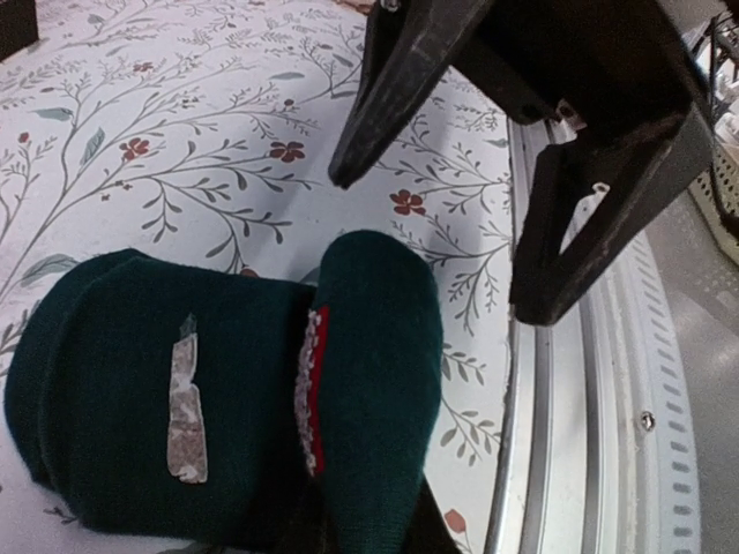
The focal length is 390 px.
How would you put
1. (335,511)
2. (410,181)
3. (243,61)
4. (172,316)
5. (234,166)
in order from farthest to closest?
(243,61) → (410,181) → (234,166) → (172,316) → (335,511)

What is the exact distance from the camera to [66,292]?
0.096 metres

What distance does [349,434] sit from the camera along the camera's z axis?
0.070m

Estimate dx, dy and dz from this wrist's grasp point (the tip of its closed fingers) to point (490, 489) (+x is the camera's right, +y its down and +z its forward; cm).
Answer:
(4.0, 2.0, 1.7)

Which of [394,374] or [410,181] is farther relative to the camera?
[410,181]

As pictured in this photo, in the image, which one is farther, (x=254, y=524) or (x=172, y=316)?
(x=172, y=316)

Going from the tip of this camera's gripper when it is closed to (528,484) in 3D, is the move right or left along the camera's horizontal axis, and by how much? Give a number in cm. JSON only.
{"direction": "right", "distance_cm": 5.6}

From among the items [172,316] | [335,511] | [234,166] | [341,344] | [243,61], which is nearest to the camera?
[335,511]

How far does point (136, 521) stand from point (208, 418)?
0.109 feet

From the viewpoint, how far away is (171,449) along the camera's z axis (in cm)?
8.2

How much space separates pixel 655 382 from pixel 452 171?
0.162 metres

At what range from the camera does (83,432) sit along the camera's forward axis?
74mm

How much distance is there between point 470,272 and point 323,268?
85 mm

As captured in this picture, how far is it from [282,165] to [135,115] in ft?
0.280

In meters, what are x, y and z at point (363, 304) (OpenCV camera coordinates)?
(-0.001, 0.007, 0.089)

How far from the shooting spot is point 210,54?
0.224 metres

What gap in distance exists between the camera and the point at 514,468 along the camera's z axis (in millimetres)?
118

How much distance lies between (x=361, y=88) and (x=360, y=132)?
0.029 meters

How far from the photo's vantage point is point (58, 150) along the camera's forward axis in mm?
139

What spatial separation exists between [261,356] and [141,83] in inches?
7.22

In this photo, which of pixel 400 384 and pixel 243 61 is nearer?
pixel 400 384

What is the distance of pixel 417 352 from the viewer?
86 mm

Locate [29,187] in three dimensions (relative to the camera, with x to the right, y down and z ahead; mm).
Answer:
(-143, -36, 123)

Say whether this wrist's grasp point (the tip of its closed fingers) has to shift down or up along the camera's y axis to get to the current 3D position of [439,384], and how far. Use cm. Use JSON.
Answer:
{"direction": "up", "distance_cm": 2.5}

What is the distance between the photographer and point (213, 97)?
19.2 centimetres

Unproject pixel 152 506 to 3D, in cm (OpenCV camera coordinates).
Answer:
(-5.0, 5.5, 7.2)

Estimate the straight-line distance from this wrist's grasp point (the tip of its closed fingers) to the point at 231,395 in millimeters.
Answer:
41
